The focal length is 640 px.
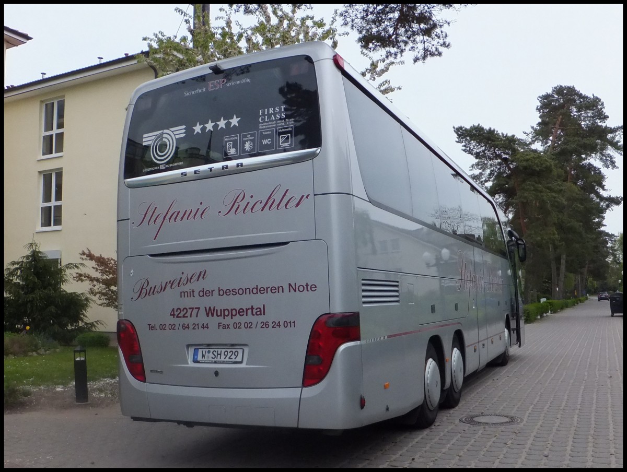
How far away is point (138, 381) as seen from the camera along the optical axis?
5.95m

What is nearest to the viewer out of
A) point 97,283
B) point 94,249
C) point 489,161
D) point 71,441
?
point 71,441

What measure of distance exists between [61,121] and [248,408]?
798 inches

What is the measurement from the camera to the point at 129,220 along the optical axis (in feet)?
20.4

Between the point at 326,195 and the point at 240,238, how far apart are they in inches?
34.1

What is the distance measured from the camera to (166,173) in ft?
20.0

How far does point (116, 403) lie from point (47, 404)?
36.2 inches

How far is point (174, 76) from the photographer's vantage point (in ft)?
21.0

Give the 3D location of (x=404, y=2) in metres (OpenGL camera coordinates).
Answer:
(1.60, 4.10, -11.32)

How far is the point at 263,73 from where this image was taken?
586 cm

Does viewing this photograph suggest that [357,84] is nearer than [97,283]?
Yes

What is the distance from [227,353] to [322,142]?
6.55 feet

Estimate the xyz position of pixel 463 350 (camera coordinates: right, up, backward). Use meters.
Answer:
(2.09, -1.59, -8.98)

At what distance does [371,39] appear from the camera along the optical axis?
11.7 m

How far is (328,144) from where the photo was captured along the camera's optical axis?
541 cm

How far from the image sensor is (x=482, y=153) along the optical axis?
133 feet

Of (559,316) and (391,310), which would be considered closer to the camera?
(391,310)

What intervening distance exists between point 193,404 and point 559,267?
70.5 meters

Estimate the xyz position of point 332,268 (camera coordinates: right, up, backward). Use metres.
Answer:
(0.15, -0.27, -5.26)

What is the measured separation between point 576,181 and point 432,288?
49122mm

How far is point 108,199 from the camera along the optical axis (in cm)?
2097

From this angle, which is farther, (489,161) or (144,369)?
(489,161)

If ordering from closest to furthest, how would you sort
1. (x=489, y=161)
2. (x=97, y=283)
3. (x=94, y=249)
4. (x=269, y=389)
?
(x=269, y=389) → (x=97, y=283) → (x=94, y=249) → (x=489, y=161)
